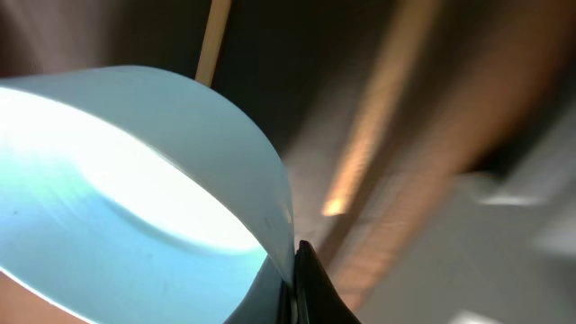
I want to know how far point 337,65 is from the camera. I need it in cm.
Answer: 12.3 cm
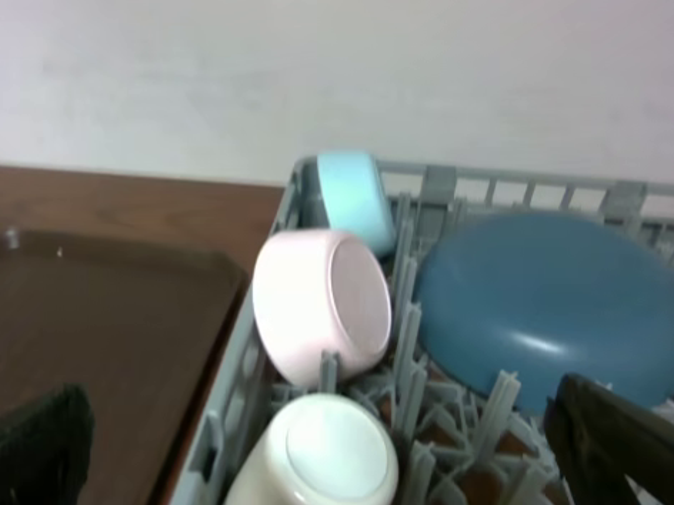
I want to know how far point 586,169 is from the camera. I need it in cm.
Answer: 59.7 cm
